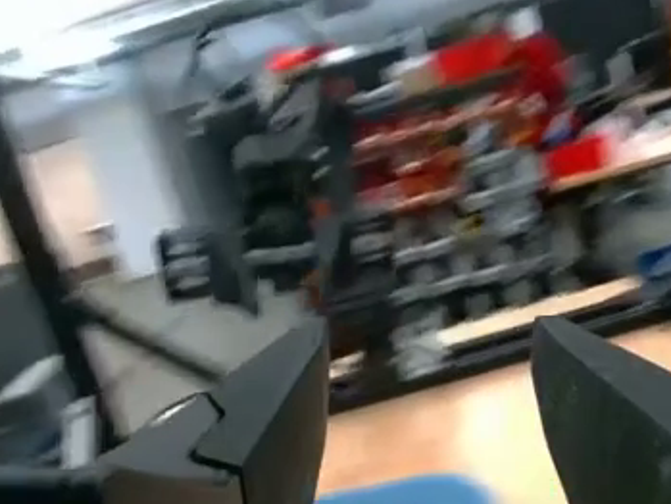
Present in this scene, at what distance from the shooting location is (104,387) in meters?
0.80

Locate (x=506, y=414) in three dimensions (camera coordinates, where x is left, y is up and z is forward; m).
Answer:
(-0.183, -0.173, 0.658)

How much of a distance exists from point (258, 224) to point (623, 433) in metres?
0.42

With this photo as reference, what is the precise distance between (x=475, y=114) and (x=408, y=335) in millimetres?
1601

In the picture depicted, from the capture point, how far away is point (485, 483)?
555mm

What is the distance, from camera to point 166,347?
0.78 m

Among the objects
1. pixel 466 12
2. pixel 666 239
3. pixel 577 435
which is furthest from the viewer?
pixel 466 12

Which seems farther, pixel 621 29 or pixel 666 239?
pixel 621 29

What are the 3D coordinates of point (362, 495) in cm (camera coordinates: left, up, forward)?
(-2.5, -21.9, 56.3)

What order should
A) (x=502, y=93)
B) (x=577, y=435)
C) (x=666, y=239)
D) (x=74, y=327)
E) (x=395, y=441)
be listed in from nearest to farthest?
(x=577, y=435) < (x=395, y=441) < (x=74, y=327) < (x=502, y=93) < (x=666, y=239)

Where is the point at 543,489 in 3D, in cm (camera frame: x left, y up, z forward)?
(-17.7, -20.1, 52.2)

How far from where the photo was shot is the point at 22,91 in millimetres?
4862

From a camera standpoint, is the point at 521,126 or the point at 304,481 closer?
the point at 304,481

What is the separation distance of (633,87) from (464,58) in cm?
207.1

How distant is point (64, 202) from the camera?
16.304 feet

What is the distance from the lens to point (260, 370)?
83mm

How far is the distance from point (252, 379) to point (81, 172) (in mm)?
5328

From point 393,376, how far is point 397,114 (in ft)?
5.50

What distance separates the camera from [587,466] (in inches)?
3.31

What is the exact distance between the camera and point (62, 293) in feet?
2.50

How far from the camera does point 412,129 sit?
2292 mm

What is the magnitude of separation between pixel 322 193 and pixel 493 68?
194.1cm

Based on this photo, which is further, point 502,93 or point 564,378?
point 502,93
